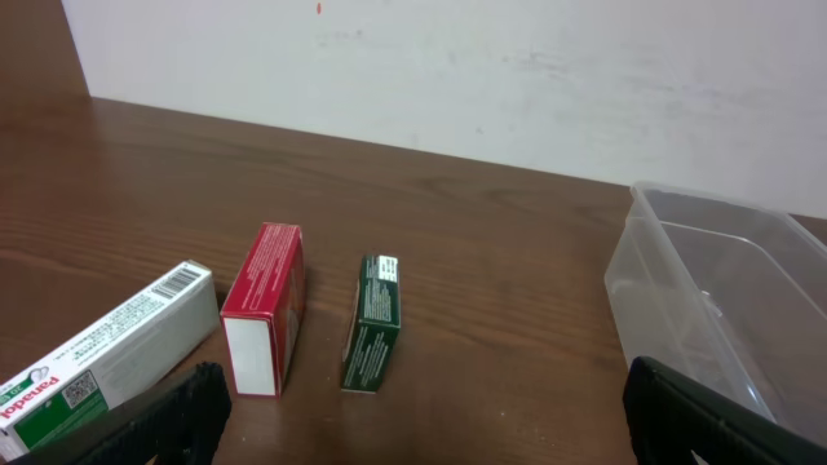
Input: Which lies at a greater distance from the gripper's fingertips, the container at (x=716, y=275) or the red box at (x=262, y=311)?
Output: The container.
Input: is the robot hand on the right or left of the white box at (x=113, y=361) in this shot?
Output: Right.
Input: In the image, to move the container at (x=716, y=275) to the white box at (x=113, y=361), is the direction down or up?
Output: Down.
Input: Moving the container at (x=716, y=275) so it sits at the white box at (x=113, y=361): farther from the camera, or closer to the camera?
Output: Closer.
